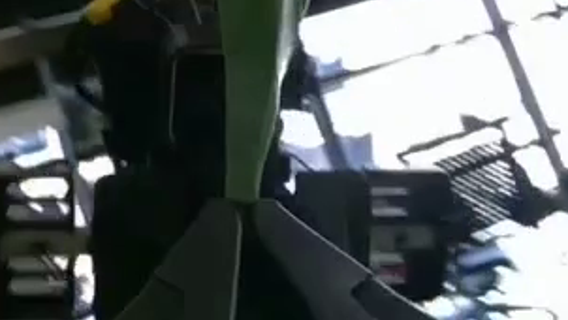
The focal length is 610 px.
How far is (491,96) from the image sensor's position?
164.98 inches

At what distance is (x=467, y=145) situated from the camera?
2588 mm

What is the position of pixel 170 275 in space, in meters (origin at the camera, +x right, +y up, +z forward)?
(-0.014, -0.014, 0.074)

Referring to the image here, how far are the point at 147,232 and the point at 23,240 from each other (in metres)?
0.053

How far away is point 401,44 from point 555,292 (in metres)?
1.678

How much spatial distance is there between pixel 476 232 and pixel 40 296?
2.339 metres

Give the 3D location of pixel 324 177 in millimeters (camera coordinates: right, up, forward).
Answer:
(14, -6, 234)

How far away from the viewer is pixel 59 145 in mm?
3322

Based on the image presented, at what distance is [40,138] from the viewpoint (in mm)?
3287

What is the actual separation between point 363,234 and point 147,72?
0.129 m

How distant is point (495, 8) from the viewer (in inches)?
167.42

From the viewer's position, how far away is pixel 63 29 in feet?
11.176

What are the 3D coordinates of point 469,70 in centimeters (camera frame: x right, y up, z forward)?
(118.7, 59.2, 416.8)

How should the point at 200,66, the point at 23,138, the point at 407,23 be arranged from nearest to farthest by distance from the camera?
the point at 200,66
the point at 23,138
the point at 407,23

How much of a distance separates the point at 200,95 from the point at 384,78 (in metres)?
3.801

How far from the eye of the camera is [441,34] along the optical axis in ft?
13.540

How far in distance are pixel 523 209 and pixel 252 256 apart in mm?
2530

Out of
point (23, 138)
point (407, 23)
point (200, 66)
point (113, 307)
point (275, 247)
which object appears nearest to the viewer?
point (275, 247)

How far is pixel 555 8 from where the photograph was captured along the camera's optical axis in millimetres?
4370

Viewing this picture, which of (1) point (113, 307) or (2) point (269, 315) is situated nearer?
(2) point (269, 315)

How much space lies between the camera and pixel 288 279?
0.078m

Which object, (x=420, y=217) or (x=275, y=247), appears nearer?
(x=275, y=247)

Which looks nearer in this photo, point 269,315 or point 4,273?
point 269,315
